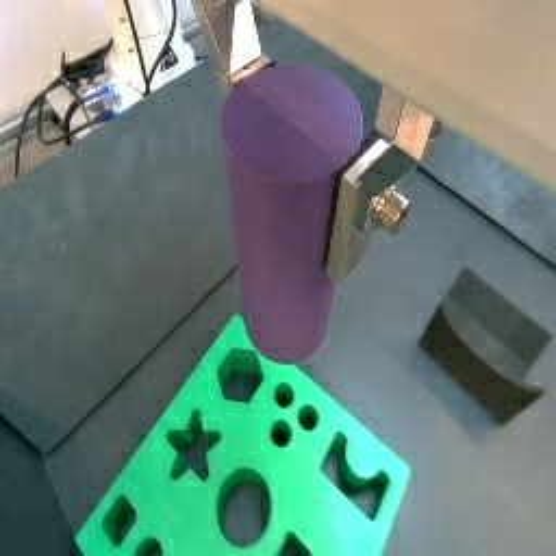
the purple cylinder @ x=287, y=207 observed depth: 4.4 inches
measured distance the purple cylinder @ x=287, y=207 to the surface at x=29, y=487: 15.1 inches
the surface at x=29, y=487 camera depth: 13.5 inches
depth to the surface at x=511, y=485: 14.8 inches
